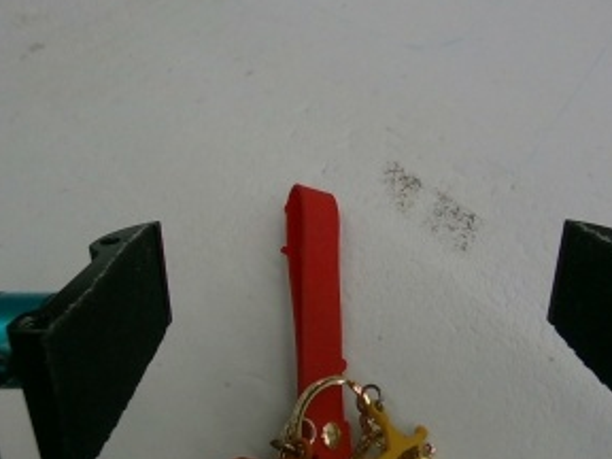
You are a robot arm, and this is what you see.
Of the surface at (360, 366) and the surface at (511, 54), which one is farther from the camera?
That would be the surface at (511, 54).
does the surface at (177, 317) sit closer to the lens than the surface at (341, 151) does
(Y/N)
Y
How far from the camera would you say the surface at (415, 324) is? (in inches) Roughly is fine.
Depth: 7 inches.
what depth is the surface at (464, 421) at
(in inches) Roughly is fine.
It's 6 inches away.
What distance separates the surface at (528, 362) from the camera? (in inches) Roughly is fine.
About 7 inches.
